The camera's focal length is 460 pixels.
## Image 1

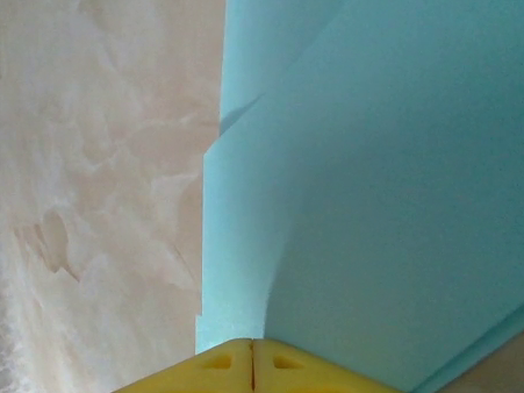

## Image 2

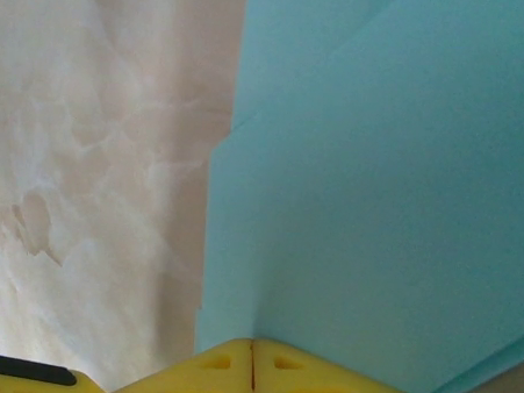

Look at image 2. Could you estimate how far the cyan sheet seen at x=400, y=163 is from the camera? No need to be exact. The depth is 65 mm.
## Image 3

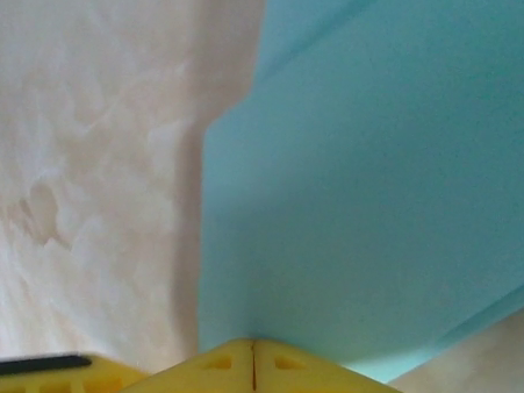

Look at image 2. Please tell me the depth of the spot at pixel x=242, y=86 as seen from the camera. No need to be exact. It's roughly 84 mm from the lens.
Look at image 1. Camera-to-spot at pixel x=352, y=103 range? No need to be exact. The depth is 67 mm.
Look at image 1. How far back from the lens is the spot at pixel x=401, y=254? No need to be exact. 67 mm from the camera.
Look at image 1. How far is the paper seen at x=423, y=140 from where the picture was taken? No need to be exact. 61 mm.
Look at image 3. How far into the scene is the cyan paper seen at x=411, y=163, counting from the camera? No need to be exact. About 71 mm from the camera.
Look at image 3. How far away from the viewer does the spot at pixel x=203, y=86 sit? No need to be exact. The spot at pixel x=203, y=86 sits about 101 mm away.
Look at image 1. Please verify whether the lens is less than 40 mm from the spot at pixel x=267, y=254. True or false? False
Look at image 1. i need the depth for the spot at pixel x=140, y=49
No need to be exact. 107 mm.
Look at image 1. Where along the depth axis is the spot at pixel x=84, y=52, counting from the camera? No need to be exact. 128 mm, roughly.
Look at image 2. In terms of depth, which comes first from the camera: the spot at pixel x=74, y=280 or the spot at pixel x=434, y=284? I'd say the spot at pixel x=434, y=284.
